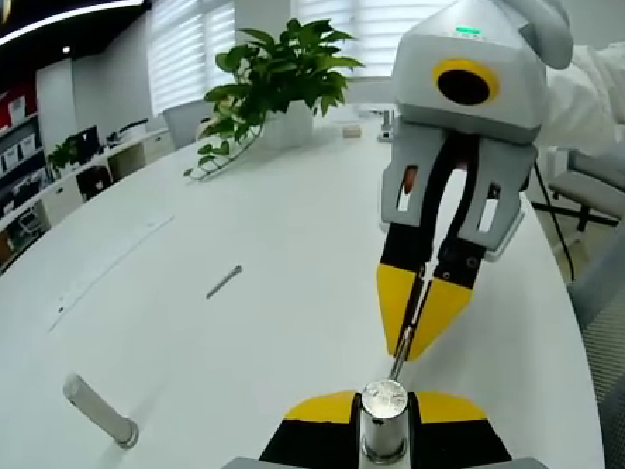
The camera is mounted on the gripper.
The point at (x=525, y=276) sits 24 cm from the camera.
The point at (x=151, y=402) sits 18 cm from the camera.
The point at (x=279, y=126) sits 73 cm from the camera.
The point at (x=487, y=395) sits 15 cm from the camera.
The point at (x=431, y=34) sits 9 cm from the camera.
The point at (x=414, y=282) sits 14 cm from the camera.
